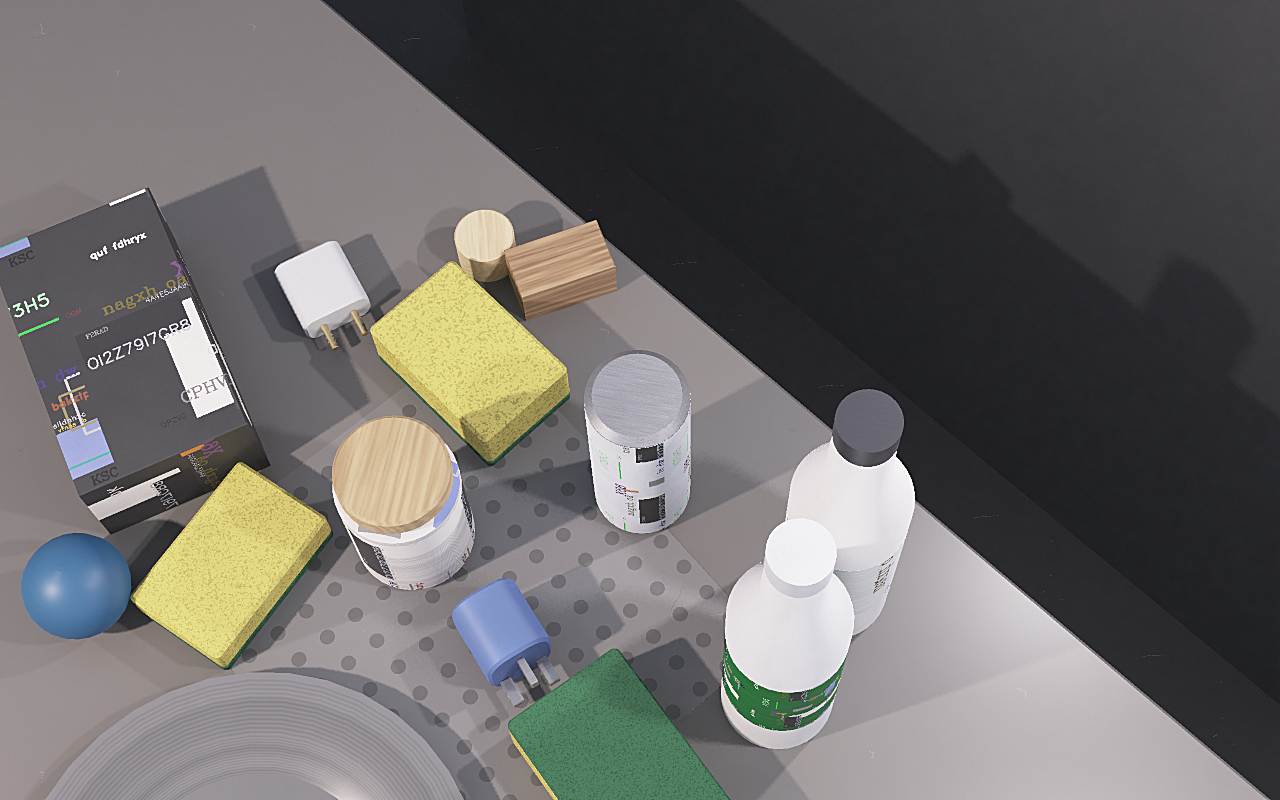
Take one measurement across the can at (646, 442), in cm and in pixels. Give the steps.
True size ≈ 5.1 cm
Opposite edges: (589, 442), (690, 442)
Size in the image = 690 − 589 = 101 px
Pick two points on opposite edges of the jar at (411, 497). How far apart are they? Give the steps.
True size ≈ 6.3 cm
Opposite edges: (347, 529), (460, 475)
Size in the image = √((460 − 347)² + (529 − 475)²) = 125 px
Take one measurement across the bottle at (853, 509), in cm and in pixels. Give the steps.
True size ≈ 5.8 cm
Opposite edges: (790, 489), (908, 526)
Size in the image = √((908 − 790)² + (526 − 489)²) = 124 px
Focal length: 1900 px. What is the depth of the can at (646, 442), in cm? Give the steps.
Depth = focal length × true size ÷ size in the image = 1900 × 5.1 ÷ 101 = 95.9 cm
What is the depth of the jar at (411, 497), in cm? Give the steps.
Depth = focal length × true size ÷ size in the image = 1900 × 6.3 ÷ 125 = 95.8 cm
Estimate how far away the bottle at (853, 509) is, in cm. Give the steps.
Depth = focal length × true size ÷ size in the image = 1900 × 5.8 ÷ 124 = 88.9 cm
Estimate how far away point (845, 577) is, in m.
0.929
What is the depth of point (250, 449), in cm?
104.4
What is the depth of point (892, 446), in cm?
82.3
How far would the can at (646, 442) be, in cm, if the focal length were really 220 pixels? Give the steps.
Depth = focal length × true size ÷ size in the image = 220 × 5.1 ÷ 101 = 11.1 cm
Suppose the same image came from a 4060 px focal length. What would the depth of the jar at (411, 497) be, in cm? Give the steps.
Depth = focal length × true size ÷ size in the image = 4060 × 6.3 ÷ 125 = 204.6 cm
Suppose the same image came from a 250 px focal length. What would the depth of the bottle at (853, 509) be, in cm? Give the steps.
Depth = focal length × true size ÷ size in the image = 250 × 5.8 ÷ 124 = 11.7 cm
